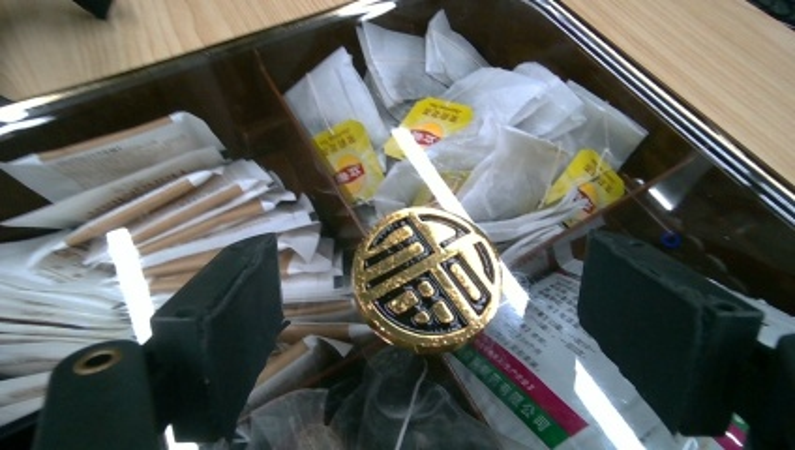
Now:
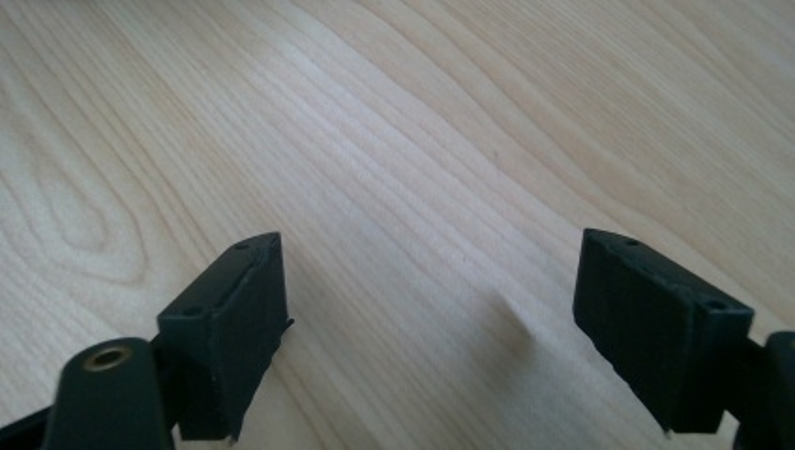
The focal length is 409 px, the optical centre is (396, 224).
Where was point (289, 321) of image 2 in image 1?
moved
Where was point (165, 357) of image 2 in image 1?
on the gripper
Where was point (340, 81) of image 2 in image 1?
out of view
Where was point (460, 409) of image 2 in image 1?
out of view
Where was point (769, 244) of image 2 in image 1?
out of view
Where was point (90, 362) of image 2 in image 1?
on the gripper
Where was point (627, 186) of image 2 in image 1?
out of view
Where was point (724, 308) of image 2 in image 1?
on the gripper
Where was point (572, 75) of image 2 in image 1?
out of view
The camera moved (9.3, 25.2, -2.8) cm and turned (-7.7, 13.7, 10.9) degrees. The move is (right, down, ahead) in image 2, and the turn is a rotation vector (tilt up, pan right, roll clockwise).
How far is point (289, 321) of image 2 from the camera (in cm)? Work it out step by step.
In image 1: it moved, so can't triangulate
Depth by eye: about 10.5 cm
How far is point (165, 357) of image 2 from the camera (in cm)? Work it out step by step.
In image 1: it moves with the camera, so can't triangulate
Depth by eye: about 6.1 cm
